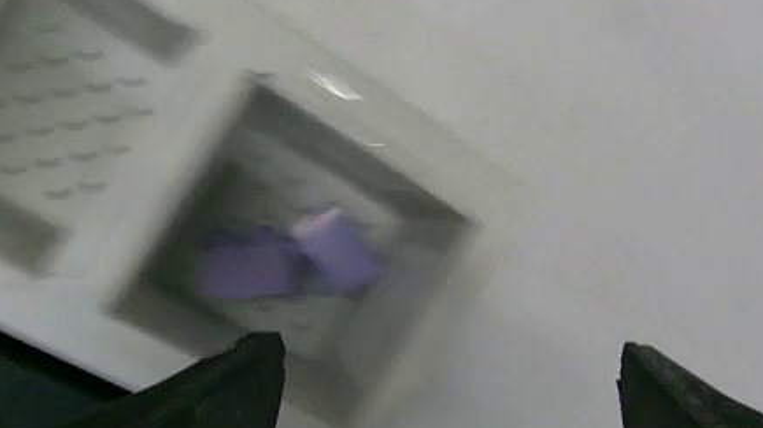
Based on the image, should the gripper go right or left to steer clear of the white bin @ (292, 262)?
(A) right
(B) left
A
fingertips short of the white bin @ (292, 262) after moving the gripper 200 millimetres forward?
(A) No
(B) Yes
A
